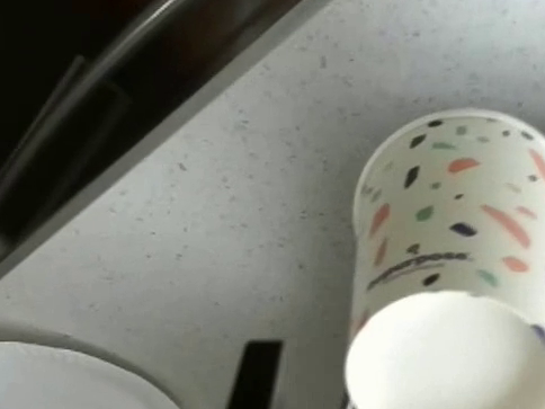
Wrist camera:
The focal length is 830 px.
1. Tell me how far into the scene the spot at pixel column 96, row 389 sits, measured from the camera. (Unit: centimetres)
~65.8 cm
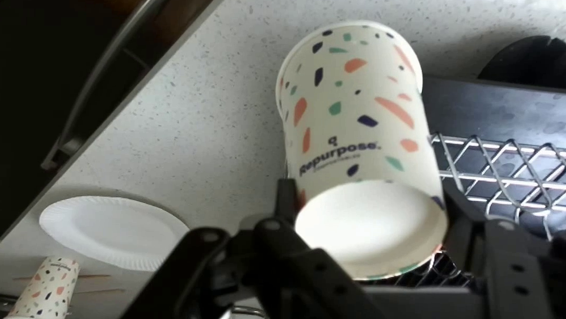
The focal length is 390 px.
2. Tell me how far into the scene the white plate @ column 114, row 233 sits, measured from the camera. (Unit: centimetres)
~60.9 cm
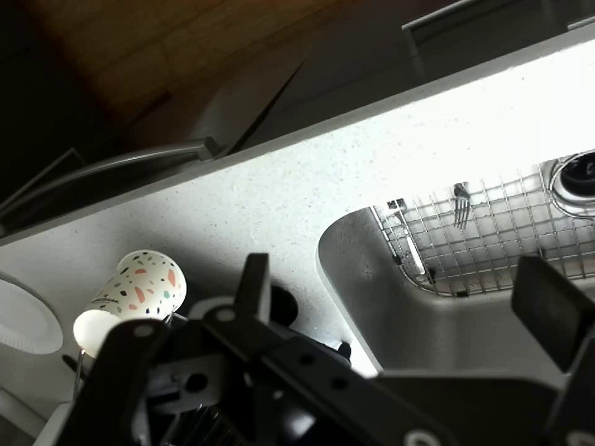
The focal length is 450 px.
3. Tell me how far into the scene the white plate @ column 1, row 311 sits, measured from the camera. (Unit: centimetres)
~86.5 cm
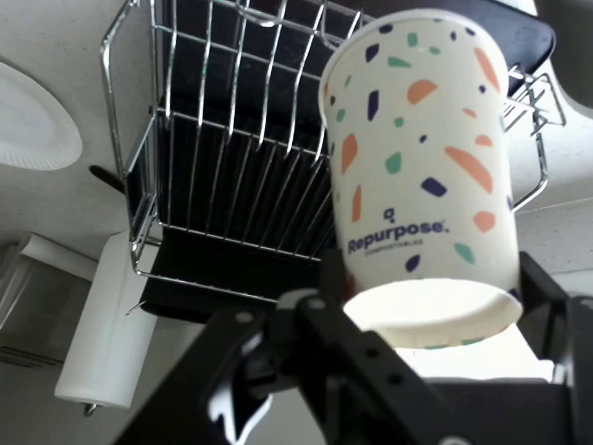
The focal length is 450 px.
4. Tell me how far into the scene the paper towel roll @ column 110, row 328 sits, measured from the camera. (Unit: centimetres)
~80.4 cm
